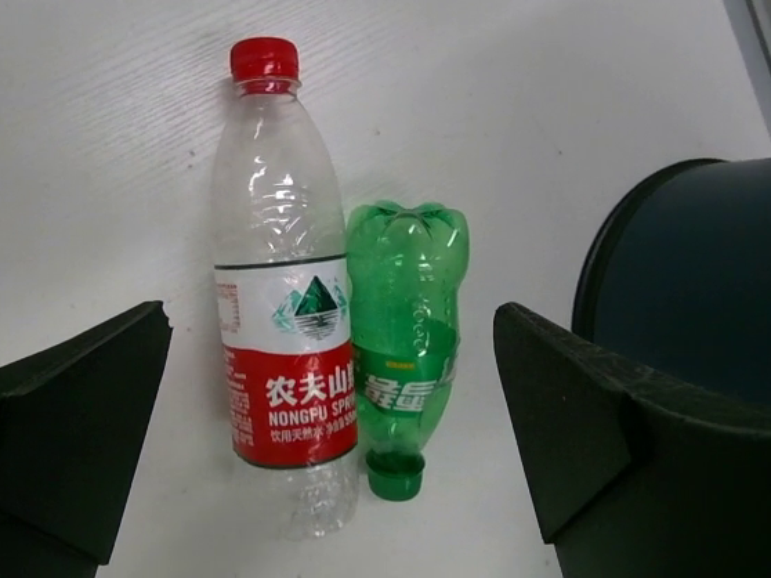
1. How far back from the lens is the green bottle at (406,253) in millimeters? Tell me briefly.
252 mm from the camera.
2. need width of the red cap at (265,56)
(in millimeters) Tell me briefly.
Just about 17 mm.
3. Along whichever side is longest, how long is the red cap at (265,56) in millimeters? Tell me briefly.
Around 30 mm long.
